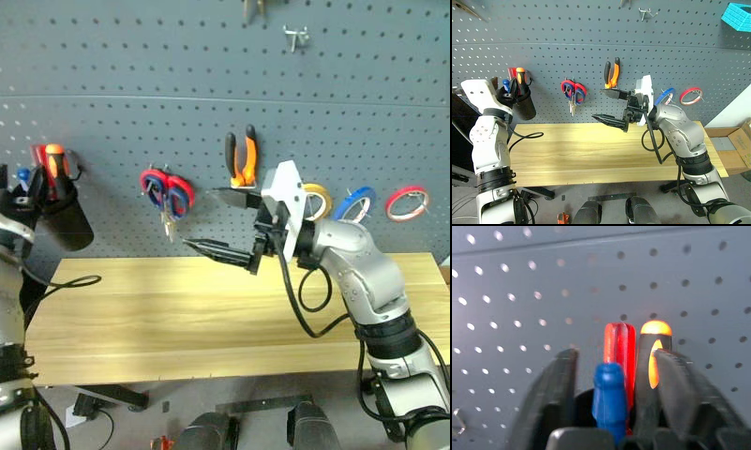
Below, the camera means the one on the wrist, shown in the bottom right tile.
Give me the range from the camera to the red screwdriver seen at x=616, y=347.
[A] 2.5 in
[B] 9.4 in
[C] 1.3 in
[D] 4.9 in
D

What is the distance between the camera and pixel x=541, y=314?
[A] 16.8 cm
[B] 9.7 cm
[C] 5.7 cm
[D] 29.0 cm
A

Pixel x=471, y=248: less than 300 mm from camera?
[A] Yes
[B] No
A

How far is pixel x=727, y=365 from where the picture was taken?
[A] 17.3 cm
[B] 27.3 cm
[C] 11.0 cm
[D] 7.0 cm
A

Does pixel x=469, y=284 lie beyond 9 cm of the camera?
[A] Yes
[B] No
A

